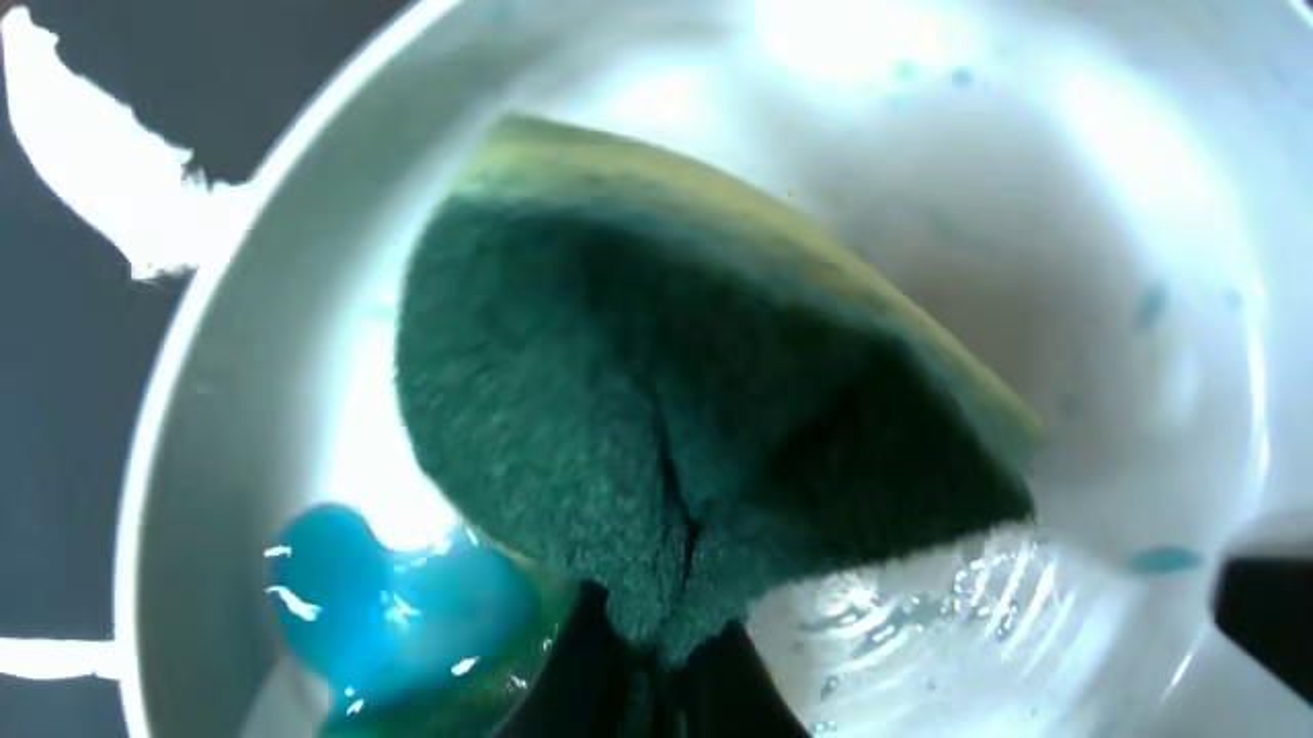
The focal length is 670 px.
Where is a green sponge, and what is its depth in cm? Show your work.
Location: (704, 421)
Edges: (568, 576), (827, 236)
Size in the image = √((827 - 568)² + (576 - 236)²) = 427 px
Physical size ≈ 5.8 cm
Depth = focal length · physical size / size in the image = 670 · 5.8 / 427 = 9.1 cm
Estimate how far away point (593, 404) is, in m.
0.087
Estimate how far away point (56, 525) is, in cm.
8.5
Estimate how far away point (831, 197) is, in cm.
9.4
